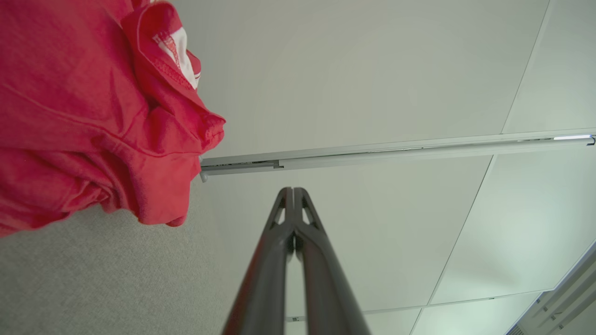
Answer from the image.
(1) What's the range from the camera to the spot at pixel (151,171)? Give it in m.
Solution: About 0.133 m.
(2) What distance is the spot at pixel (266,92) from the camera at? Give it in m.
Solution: I'd say 0.653 m.
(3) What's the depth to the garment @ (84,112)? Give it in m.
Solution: 0.105 m.
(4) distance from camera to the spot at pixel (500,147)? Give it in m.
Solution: Approximately 0.676 m.
